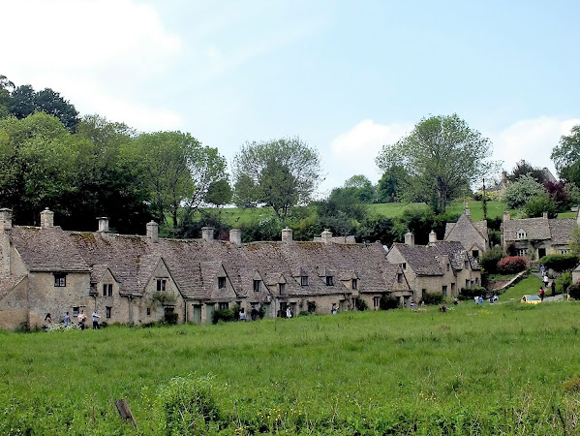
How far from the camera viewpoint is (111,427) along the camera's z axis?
17829 millimetres

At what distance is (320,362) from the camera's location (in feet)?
103

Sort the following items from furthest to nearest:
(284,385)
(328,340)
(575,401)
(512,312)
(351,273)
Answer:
(351,273)
(512,312)
(328,340)
(284,385)
(575,401)

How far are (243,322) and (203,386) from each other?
3603 centimetres

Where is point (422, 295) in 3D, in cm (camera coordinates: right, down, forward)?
(1494, 868, 7812)

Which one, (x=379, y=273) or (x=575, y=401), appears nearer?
(x=575, y=401)

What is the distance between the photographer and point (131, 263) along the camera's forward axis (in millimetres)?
58929

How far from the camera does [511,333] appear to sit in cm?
3814

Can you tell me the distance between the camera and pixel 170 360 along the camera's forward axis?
3215 centimetres

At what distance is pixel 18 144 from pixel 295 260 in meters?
34.0

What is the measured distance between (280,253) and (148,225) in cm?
1481

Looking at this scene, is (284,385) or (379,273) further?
(379,273)

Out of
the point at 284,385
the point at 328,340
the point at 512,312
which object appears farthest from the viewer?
the point at 512,312

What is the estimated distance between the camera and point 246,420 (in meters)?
18.5

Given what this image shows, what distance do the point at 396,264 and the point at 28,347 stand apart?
4776cm

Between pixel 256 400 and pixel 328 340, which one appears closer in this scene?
pixel 256 400

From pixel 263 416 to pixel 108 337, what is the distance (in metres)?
25.2

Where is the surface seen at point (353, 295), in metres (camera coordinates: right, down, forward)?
(6.59, 7.95, 71.52)

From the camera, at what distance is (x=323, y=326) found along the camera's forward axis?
47751 mm

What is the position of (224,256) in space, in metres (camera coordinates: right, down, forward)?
(-6.30, 3.66, 66.28)

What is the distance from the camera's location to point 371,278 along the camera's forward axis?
74.7 meters

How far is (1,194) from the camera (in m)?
73.6

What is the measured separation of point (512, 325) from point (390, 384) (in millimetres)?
18822
